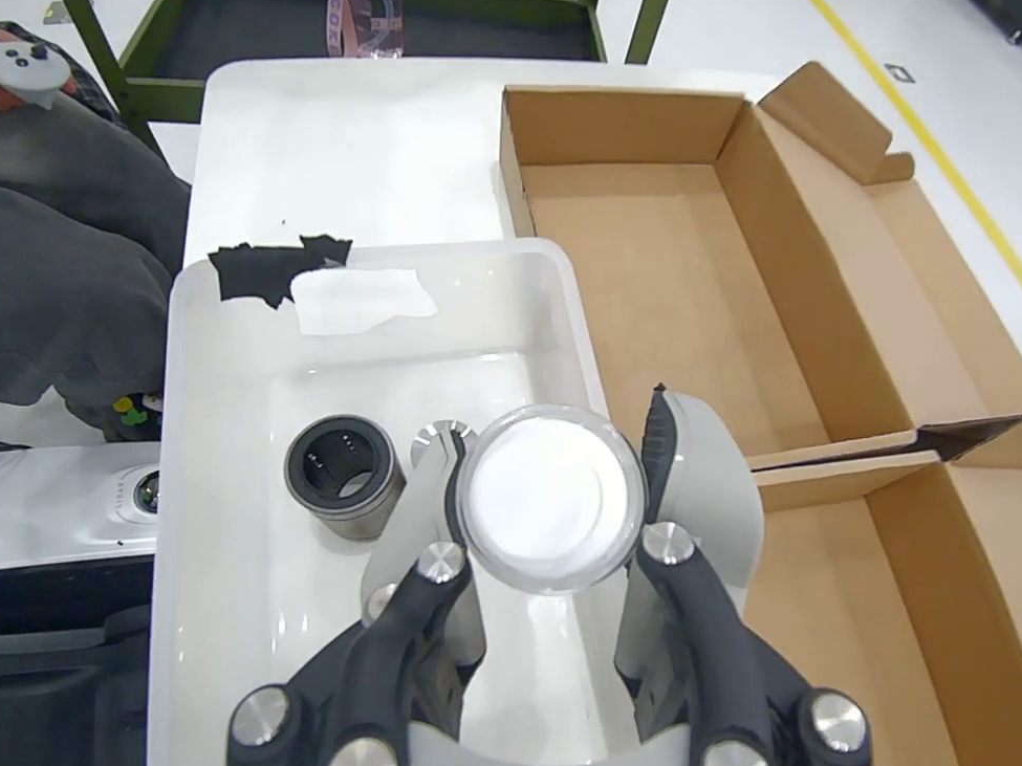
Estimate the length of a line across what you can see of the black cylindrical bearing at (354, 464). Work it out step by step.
Real size ≈ 5.0 cm
Edges: (313, 514), (383, 432)
Apparent size = √((383 - 313)² + (514 - 432)²) = 108 px
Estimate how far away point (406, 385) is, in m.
0.339
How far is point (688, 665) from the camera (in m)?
0.073
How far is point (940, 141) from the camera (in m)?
1.725
